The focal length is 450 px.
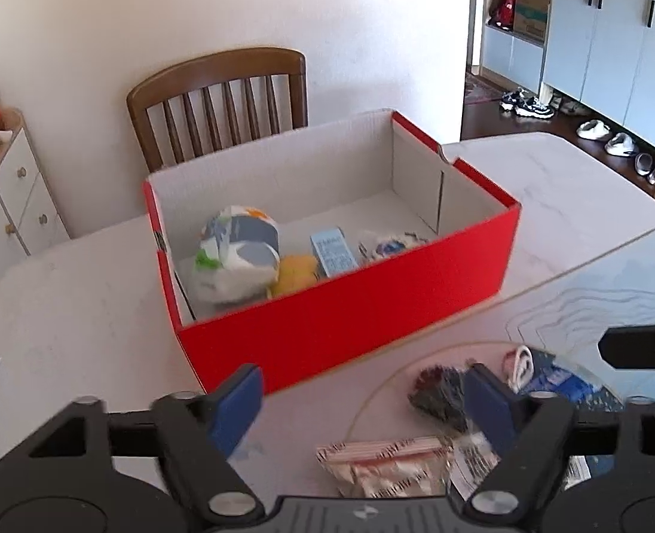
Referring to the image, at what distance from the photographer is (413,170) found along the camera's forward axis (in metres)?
0.475

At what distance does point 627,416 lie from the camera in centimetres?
7.5

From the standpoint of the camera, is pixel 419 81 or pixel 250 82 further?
pixel 419 81

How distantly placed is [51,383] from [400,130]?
44.9cm

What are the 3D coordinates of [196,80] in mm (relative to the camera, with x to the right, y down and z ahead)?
(-329, -454, 1004)

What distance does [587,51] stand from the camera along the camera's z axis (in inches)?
76.24

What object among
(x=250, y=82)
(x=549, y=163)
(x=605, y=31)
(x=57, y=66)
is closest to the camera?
(x=549, y=163)

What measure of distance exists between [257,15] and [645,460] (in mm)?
1160

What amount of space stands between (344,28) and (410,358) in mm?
1013

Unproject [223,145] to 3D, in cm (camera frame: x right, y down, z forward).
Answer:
(-28.2, -32.4, 115.2)

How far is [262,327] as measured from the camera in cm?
29.1

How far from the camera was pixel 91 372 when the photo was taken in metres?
0.373

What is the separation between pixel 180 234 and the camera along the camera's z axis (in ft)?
1.497

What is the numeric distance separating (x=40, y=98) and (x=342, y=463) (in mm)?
1099

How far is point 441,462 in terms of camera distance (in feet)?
0.923

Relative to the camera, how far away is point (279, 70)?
1033 mm

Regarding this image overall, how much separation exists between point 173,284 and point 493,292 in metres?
0.284

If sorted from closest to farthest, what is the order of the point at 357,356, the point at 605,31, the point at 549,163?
the point at 357,356
the point at 549,163
the point at 605,31

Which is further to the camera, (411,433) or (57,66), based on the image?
(57,66)

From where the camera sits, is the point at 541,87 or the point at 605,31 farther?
the point at 541,87

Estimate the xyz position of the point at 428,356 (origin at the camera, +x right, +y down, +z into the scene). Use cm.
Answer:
(8.4, 7.6, 36.6)

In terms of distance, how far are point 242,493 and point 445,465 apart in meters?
0.260

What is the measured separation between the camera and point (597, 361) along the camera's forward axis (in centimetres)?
34.0
